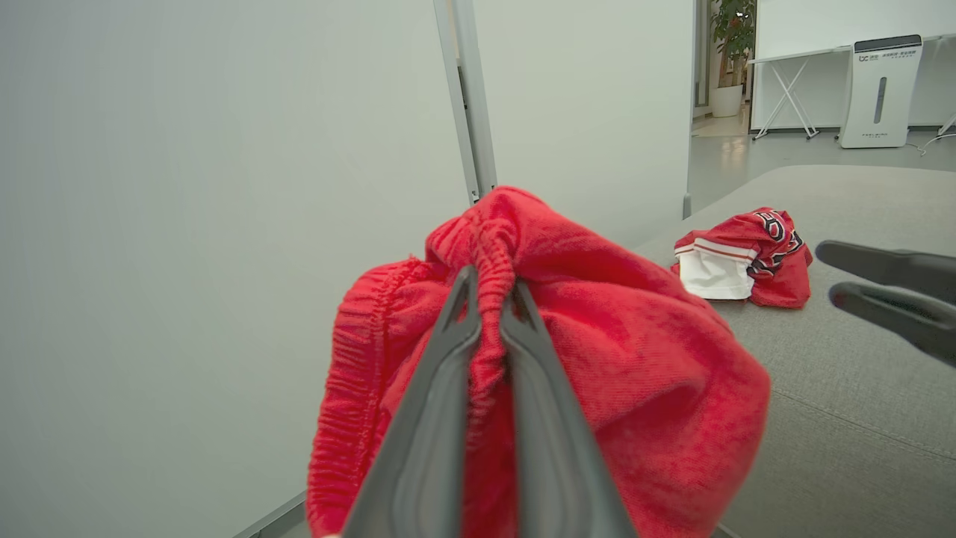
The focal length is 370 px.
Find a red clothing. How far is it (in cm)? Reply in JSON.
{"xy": [748, 258], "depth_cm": 45.6}
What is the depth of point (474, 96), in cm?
72.1
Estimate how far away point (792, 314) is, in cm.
44.3
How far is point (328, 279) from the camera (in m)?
0.61
